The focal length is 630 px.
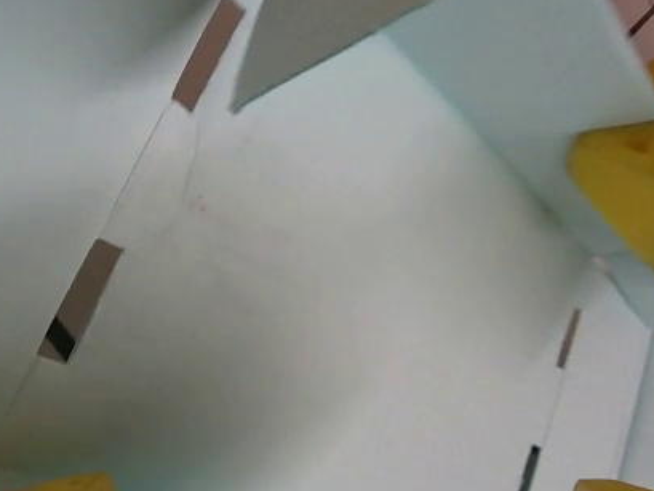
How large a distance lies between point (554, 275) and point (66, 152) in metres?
0.15

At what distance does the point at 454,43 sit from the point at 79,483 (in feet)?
0.37

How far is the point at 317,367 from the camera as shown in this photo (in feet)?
0.46

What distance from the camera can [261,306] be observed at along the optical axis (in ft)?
0.43

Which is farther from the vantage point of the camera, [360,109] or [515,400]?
[515,400]

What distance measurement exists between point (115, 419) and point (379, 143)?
0.08m

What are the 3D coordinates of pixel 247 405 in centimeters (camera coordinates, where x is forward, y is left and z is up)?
(13.0, 1.7, -3.3)

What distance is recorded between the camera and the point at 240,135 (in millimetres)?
132

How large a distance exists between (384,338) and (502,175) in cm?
5.9

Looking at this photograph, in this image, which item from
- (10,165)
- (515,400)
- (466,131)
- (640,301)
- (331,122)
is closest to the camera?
(10,165)

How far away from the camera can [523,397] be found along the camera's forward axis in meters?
0.19

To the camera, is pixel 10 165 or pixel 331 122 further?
pixel 331 122

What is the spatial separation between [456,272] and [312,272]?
48mm

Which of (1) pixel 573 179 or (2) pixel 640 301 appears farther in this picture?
(2) pixel 640 301

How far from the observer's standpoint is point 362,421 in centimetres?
14.9

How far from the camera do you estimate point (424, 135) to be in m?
0.16

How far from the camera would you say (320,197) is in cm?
14.1

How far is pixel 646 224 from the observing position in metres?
0.14

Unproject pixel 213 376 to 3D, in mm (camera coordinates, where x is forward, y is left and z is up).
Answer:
(125, 23, -26)

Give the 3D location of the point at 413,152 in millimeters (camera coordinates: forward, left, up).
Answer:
(156, -21, 23)

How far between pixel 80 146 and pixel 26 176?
0.01 meters

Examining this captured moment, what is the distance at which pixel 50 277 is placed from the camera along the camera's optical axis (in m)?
0.11

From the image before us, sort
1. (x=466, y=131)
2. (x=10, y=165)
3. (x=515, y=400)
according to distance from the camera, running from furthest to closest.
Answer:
(x=515, y=400) → (x=466, y=131) → (x=10, y=165)
